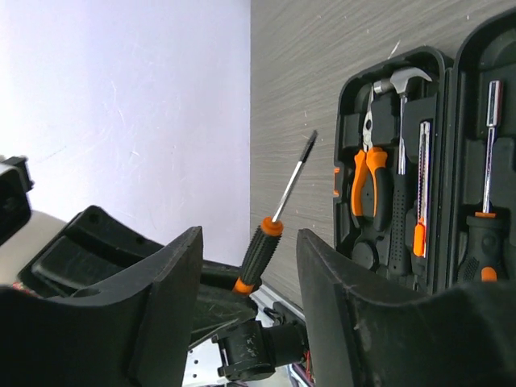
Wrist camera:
1. Could a small rightward step, from the camera's view, help line the gripper up with the hammer at (401, 80)?
Yes
2. If the items were numbered upward starting from the bottom of the picture, which of the small screwdriver at (260, 250) or the hammer at (401, 80) gets the smaller number?
The small screwdriver
3. In image coordinates where y increases downward, which object has the bigger y value: the small screwdriver at (260, 250) or the hammer at (401, 80)?
The small screwdriver
4. If a second camera were placed far out along the first camera's view direction, facing back at it, which object would it see as more distant, the hammer at (401, 80) or the small screwdriver at (260, 250)?
The small screwdriver
5. If the small screwdriver at (260, 250) and the hammer at (401, 80) swapped places, would the small screwdriver at (260, 250) look bigger to the camera afterward?
No
6. If this photo were printed across a two-page spread, which page would the hammer at (401, 80) be on, left or right?
Right
